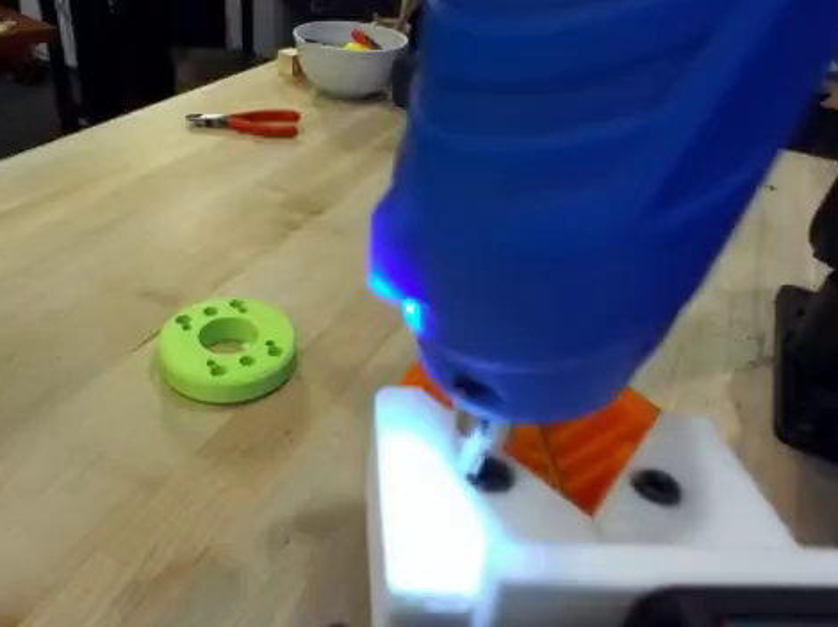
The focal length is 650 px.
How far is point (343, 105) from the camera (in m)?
0.853
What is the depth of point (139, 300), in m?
0.479
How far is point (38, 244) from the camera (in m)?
0.531
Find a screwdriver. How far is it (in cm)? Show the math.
Pixel: (583, 182)
Endpoints: (419, 51), (729, 230)
Span in the image = sqrt((729 - 419)**2 + (230 - 51)**2) = 358 px
True span ~ 5.1 cm
Depth = focal length * true span / span in the image = 650 * 5.1 / 358 = 9.3 cm
